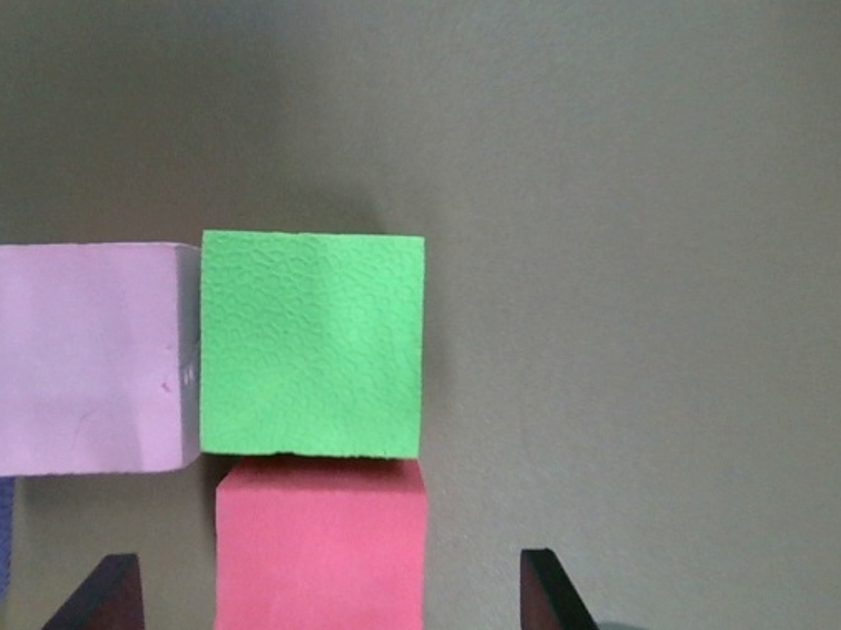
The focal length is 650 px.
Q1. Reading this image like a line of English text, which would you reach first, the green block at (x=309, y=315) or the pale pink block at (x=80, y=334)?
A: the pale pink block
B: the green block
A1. A

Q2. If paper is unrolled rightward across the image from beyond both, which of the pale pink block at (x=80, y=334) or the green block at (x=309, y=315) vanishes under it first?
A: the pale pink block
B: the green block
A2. A

